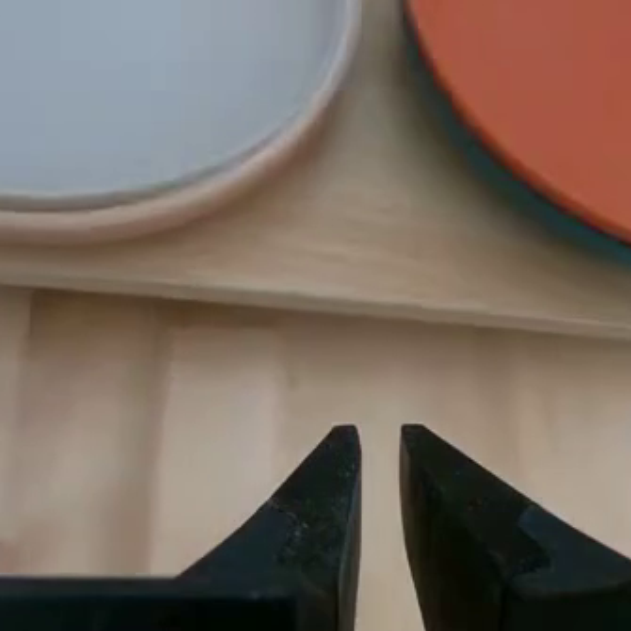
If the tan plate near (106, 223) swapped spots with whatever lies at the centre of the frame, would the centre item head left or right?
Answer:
left
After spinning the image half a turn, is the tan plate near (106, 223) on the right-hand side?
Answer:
yes
